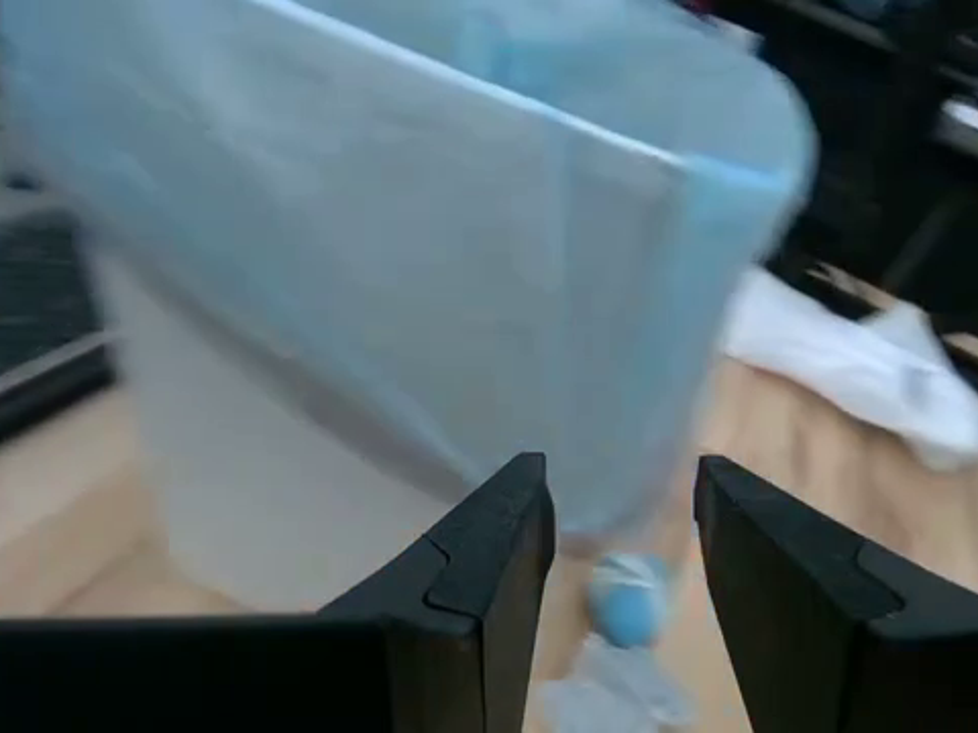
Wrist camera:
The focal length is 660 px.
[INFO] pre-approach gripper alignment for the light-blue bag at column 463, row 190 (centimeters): 3.2 left, 4.4 up
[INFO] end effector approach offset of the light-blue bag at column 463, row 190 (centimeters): 4.6
